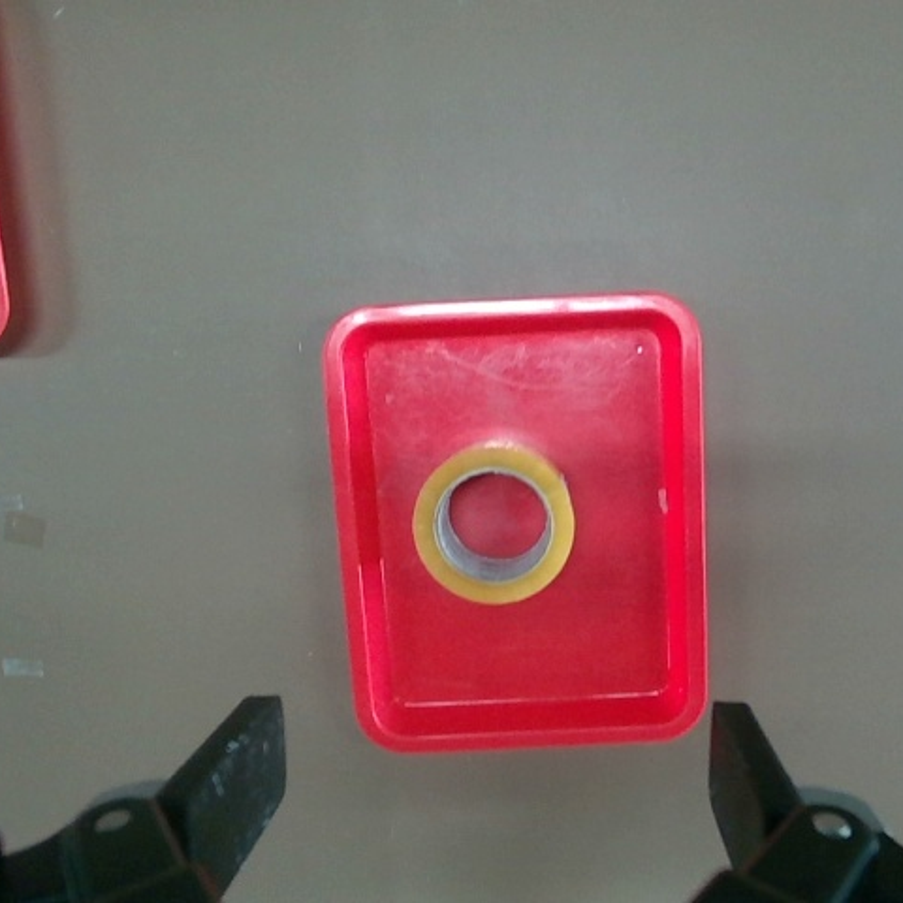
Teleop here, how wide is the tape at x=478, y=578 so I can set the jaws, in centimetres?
11.2 cm.

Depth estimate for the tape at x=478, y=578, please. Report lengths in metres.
0.519 m.

